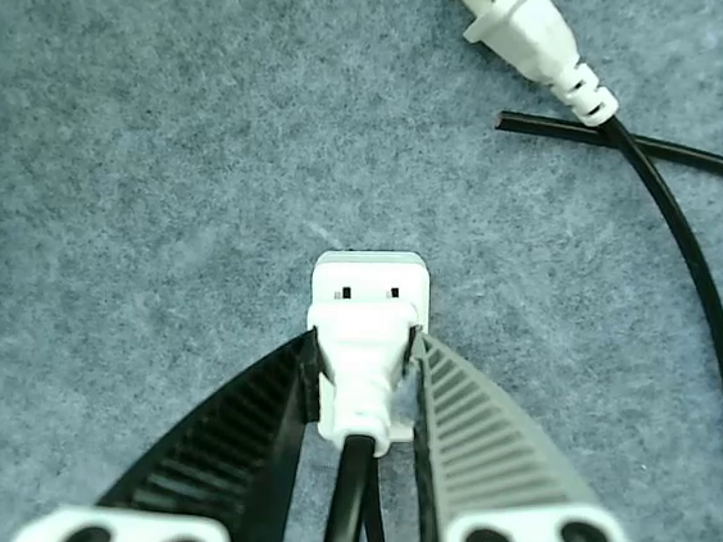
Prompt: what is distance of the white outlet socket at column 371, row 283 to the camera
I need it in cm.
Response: 14.7 centimetres

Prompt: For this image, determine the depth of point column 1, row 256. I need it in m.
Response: 0.164 metres

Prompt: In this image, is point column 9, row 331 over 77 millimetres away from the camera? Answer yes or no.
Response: yes

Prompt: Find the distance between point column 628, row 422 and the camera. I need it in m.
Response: 0.171 metres

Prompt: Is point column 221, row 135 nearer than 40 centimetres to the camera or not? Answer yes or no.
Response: yes

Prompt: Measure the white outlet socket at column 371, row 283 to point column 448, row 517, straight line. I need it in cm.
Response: 7.5 centimetres

